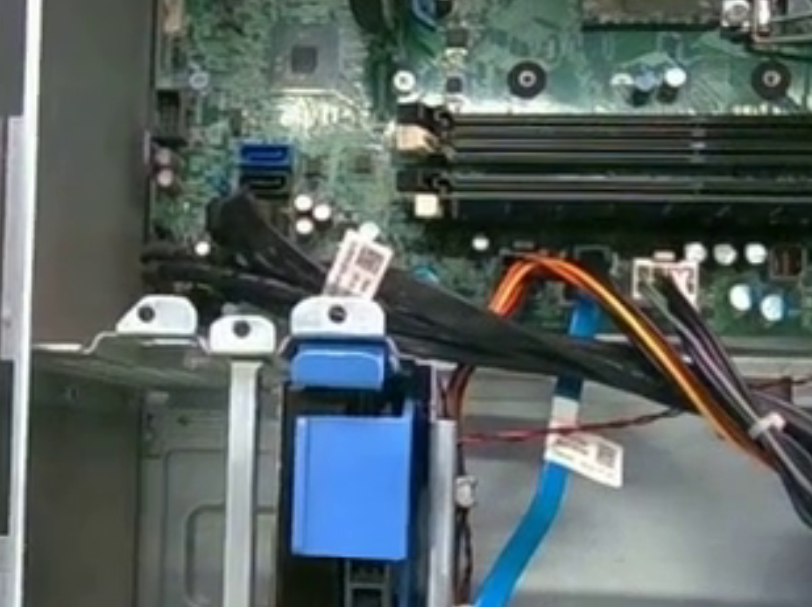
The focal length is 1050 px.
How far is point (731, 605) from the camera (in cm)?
34.3
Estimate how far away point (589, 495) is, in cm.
34.9
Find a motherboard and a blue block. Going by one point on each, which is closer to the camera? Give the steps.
Motherboard: pixel (461, 30), depth: about 33.4 cm
Blue block: pixel (350, 495), depth: about 19.5 cm
Comparison: 19.5 < 33.4
Closer: blue block
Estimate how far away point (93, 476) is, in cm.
30.5
